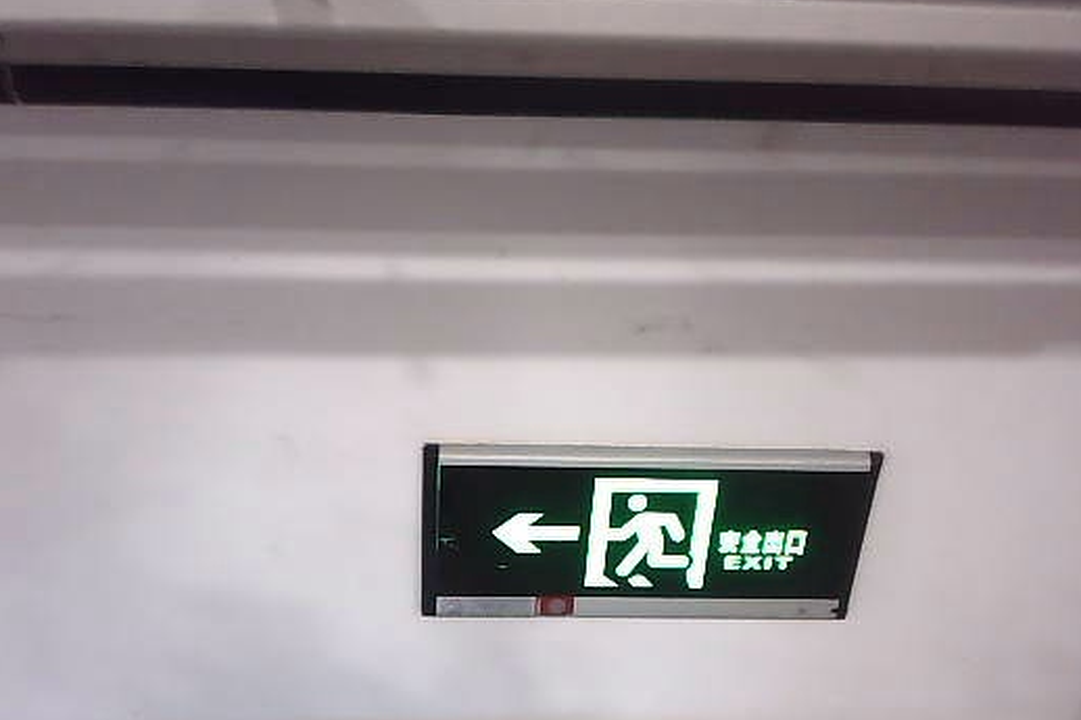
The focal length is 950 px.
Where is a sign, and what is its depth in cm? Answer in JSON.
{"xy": [718, 533], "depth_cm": 78.1}
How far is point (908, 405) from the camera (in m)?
0.715
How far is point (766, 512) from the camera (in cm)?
77.5
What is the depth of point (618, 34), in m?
0.292
